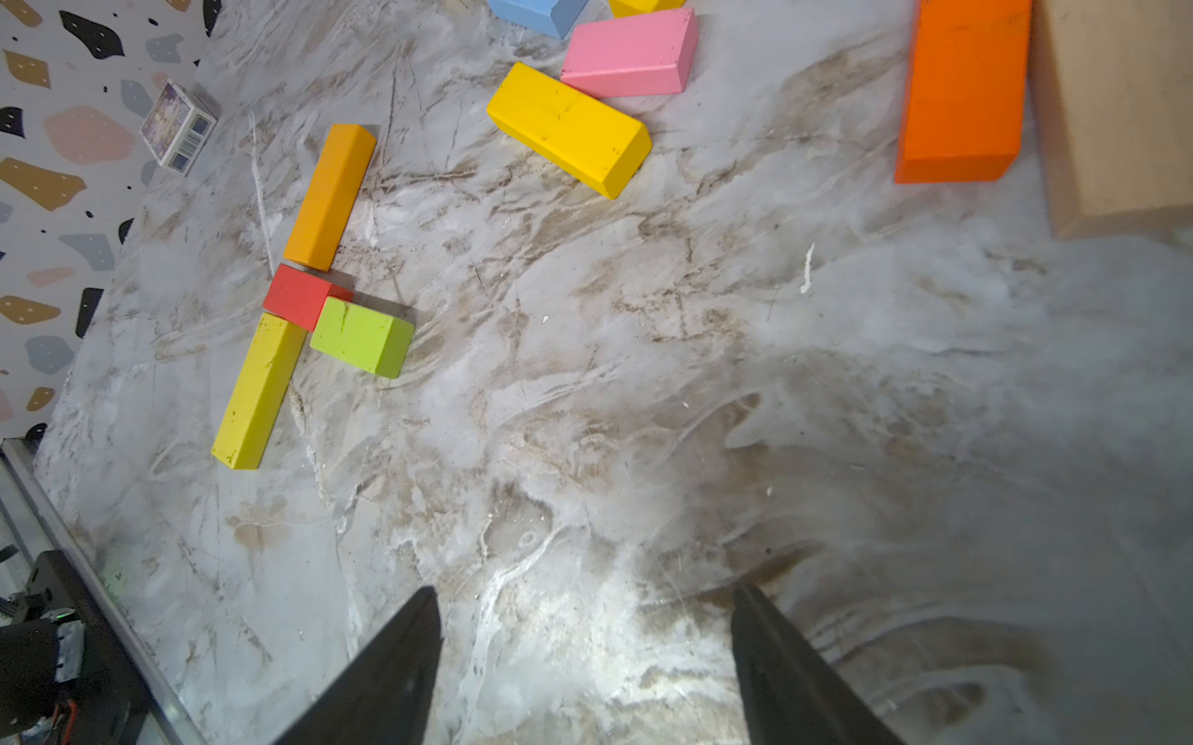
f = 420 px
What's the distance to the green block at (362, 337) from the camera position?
22.5 cm.
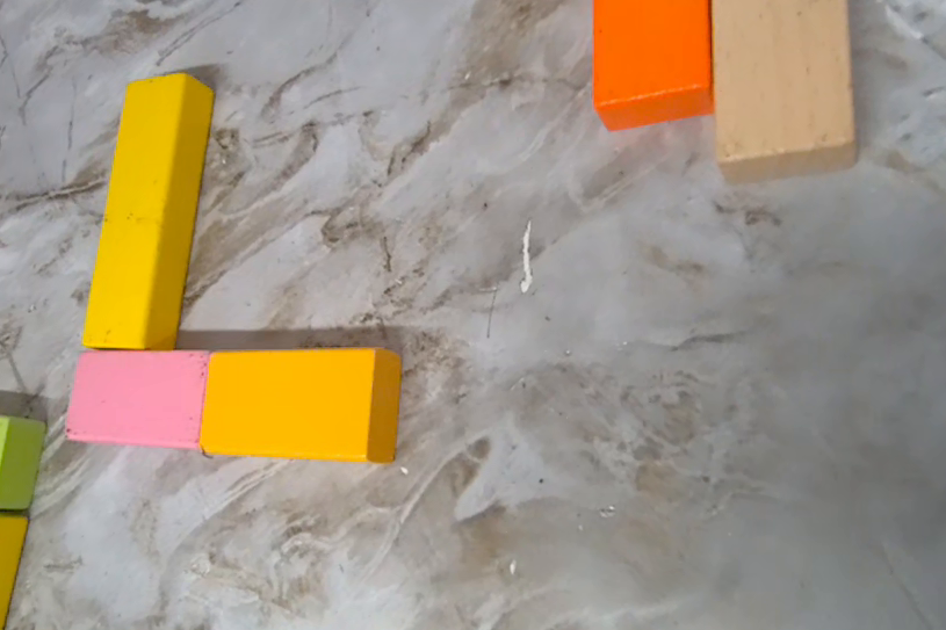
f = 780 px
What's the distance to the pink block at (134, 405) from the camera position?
24.8 cm.
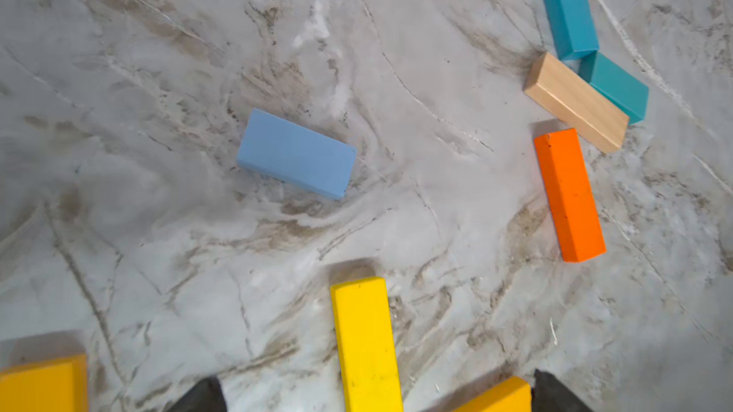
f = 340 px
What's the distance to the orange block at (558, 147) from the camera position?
25.1 cm.
